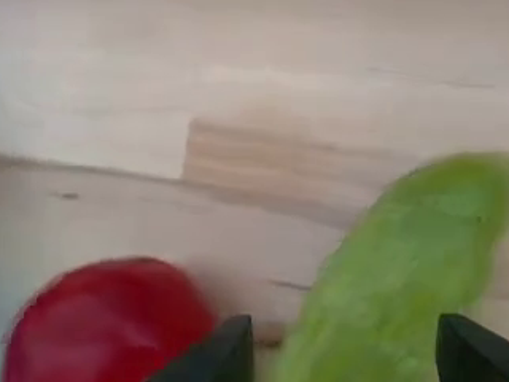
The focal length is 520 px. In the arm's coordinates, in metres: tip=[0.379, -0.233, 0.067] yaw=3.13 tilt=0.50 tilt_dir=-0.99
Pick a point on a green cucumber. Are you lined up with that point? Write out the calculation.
Green cucumber: at (379, 344)
Where the gripper would land: (370, 323)
Offset right in the image: about 0.002 m
Offset up in the image: about -0.006 m
Image right, in the arm's axes = (cos(yaw), sin(yaw)) = (cos(3.13), sin(3.13)) = (-1.000, 0.012)
Image up, in the arm's axes = (-sin(yaw), cos(yaw)) = (-0.012, -1.000)
Move = offset right * image right + offset up * image up = 0.002 * (-1.000, 0.012) + (-0.006) * (-0.012, -1.000) = (-0.002, 0.006) m
New position = tip + move = (0.379, -0.233) + (-0.002, 0.006) = (0.377, -0.227) m
Length of the move = sqrt((-0.002)^2 + 0.006^2) = 0.006 m
Lined up (within 0.02 m)? 0.006 < 0.02, so yes
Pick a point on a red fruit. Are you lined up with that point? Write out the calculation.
Red fruit: at (102, 352)
Where the gripper would land: (370, 323)
Offset right in the image: about -0.073 m
Offset up in the image: about -0.009 m
Image right, in the arm's axes = (cos(yaw), sin(yaw)) = (cos(3.13), sin(3.13)) = (-1.000, 0.012)
Image up, in the arm's axes = (-sin(yaw), cos(yaw)) = (-0.012, -1.000)
Move = offset right * image right + offset up * image up = -0.073 * (-1.000, 0.012) + (-0.009) * (-0.012, -1.000) = (0.073, 0.008) m
New position = tip + move = (0.379, -0.233) + (0.073, 0.008) = (0.452, -0.225) m
Length of the move = sqrt(0.073^2 + 0.008^2) = 0.073 m
Lined up (within 0.02 m)? 0.073 >= 0.02, so no
